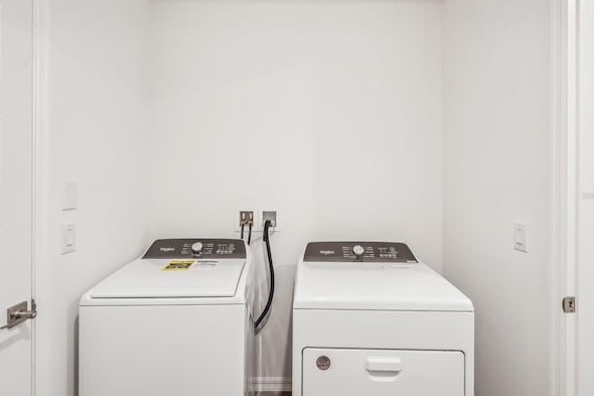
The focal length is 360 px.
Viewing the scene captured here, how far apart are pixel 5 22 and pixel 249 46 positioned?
127 centimetres

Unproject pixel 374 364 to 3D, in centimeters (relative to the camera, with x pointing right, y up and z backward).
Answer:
(27, -59, -129)

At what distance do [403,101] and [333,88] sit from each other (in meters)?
0.42

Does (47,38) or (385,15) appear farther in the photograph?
(385,15)

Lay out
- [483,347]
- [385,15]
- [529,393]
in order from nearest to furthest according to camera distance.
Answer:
[529,393] → [483,347] → [385,15]

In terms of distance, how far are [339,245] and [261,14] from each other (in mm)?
1419

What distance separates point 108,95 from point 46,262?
79cm

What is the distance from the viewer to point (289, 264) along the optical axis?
2165mm

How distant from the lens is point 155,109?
6.96 feet

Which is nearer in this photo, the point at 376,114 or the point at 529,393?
the point at 529,393

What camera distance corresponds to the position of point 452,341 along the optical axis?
1.30m

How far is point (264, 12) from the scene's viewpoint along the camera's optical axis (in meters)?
2.12

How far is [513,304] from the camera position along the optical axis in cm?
150

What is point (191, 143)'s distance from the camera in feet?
7.00

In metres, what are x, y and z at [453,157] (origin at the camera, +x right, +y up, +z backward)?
(0.87, 0.22, -2.02)

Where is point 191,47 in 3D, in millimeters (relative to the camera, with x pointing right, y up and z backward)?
(-620, 884, -2121)

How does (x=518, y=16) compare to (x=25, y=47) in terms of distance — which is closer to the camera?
(x=25, y=47)

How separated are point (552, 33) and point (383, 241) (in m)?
1.28

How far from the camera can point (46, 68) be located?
3.99 ft

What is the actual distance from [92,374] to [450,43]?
2.32 metres

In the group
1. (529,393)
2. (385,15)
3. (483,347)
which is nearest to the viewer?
(529,393)

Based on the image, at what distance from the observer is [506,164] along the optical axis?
5.04ft

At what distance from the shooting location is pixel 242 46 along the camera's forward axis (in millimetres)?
2125
